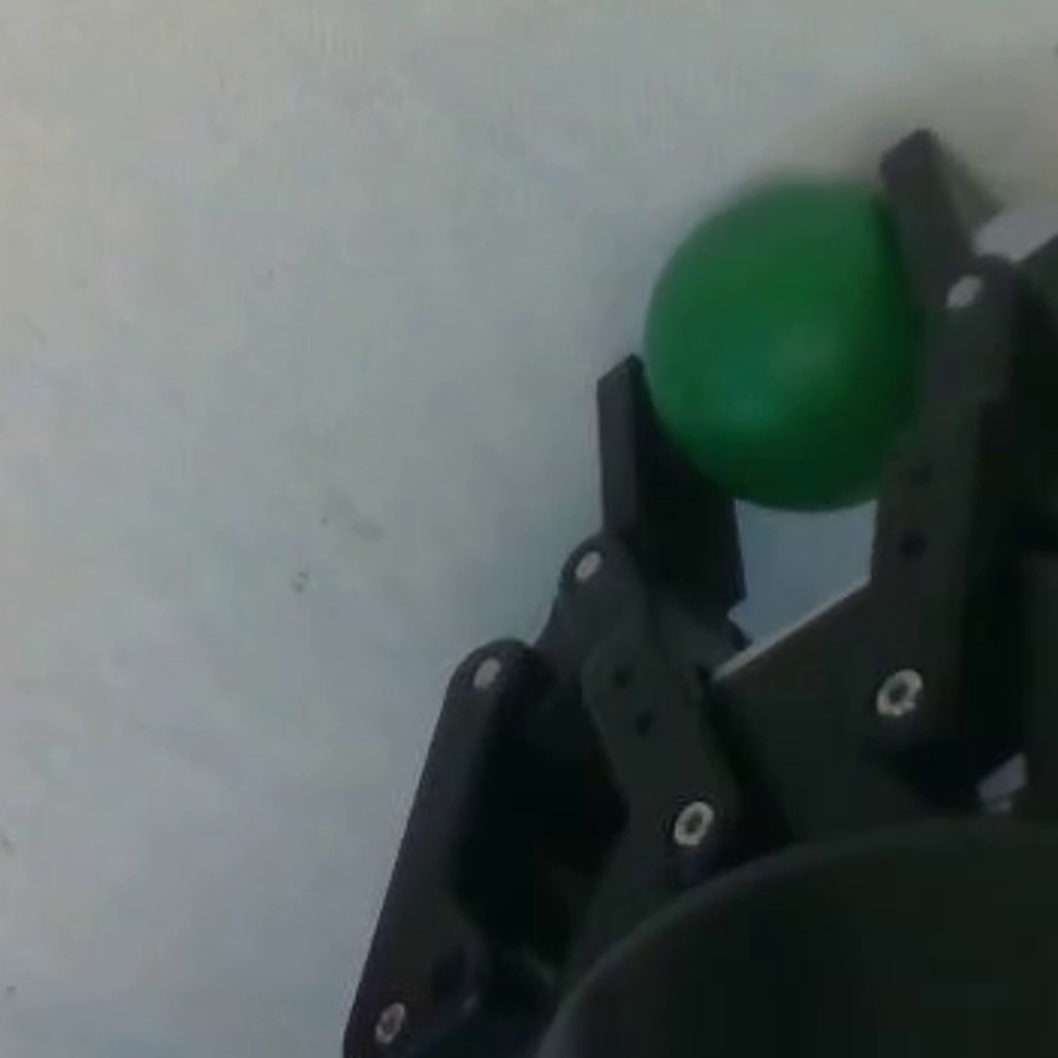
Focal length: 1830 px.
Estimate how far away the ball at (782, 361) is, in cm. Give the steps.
Real span ≈ 4.4 cm
Edge pixels: (782, 182), (782, 507)
Span in the image = 507 - 182 = 325 px
Depth = focal length × real span / span in the image = 1830 × 4.4 / 325 = 24.8 cm
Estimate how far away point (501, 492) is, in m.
0.288
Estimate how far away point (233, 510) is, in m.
0.289
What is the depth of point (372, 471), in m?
0.285
